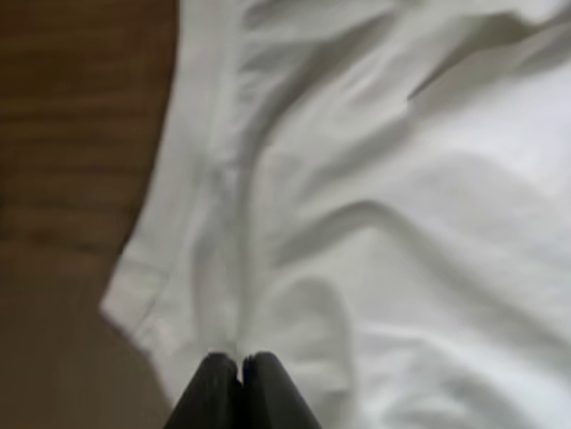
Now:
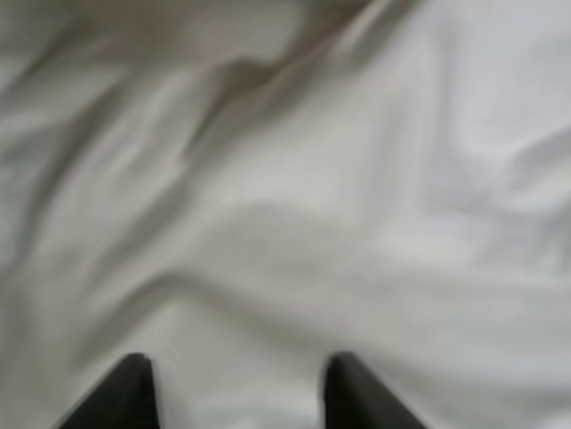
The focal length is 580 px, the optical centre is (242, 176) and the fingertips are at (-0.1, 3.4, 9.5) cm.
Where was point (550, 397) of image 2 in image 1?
out of view
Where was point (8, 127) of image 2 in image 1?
[262, 35]
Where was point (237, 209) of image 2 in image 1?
[452, 155]
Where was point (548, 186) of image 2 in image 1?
out of view
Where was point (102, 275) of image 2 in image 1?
[314, 187]
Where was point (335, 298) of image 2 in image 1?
[519, 261]
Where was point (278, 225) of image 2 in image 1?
[486, 179]
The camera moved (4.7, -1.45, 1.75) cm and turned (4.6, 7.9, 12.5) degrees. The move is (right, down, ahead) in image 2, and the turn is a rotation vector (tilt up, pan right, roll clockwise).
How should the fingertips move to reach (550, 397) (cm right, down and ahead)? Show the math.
Same point in image 1: out of view, so can't triangulate
Depth by eye ≈ 22.6 cm
Right of the camera = (x − centre x) × depth ÷ focal length = (550 − 242) × 22.6 ÷ 580 = 12.0 cm
Down from the camera = (y − centre y) × depth ÷ focal length = (397 − 176) × 22.6 ÷ 580 = 8.6 cm
From the fingertips = (right, down, depth) − fingertips = (12.0, 8.6, 22.6) − (-0.1, 3.4, 9.5) = (12.1, 5.2, 13.1) cm
Would the fingertips close on that exact spot? no
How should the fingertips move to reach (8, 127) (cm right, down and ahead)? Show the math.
Same point in image 1: (262, 35)
Lens distortion: small
Without the rotation = (262, 35) rotated by (-4.6, -7.9, -12.5) degrees = (157, 90)
Parallax in x = 157 − 8 = 149 px
Pixels from centre = 157 − 242 = -85 px
Depth = (focal length × move right − pixels from centre × move ahead) ÷ parallax = (580 × 4.7 − (-85) × 1.75) ÷ 149 = (2726 − (-148.75)) ÷ 149 = 2874.75 ÷ 149 = 19.3 cm
Right of the camera = (x − centre x) × depth ÷ focal length = (8 − 242) × 19.3 ÷ 580 = -7.8 cm
Down from the camera = (y − centre y) × depth ÷ focal length = (127 − 176) × 19.3 ÷ 580 = -1.6 cm
From the fingertips = (right, down, depth) − fingertips = (-7.8, -1.6, 19.3) − (-0.1, 3.4, 9.5) = (-7.7, -5.0, 9.8) cm
Would the fingertips close on that exact spot? no
